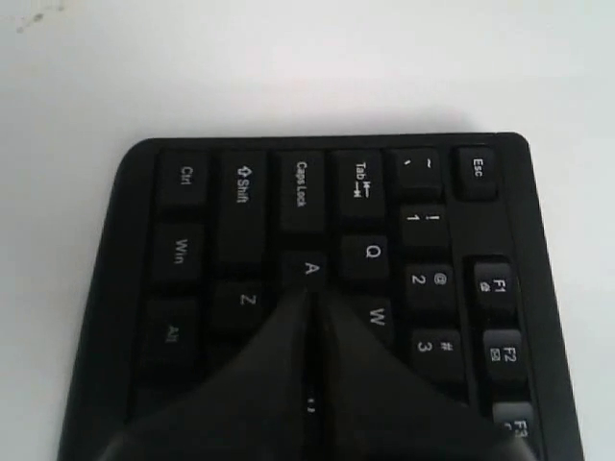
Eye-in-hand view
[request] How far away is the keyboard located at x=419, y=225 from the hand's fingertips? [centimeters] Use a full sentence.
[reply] The gap from the gripper tips to the keyboard located at x=419, y=225 is around 5.3 cm.
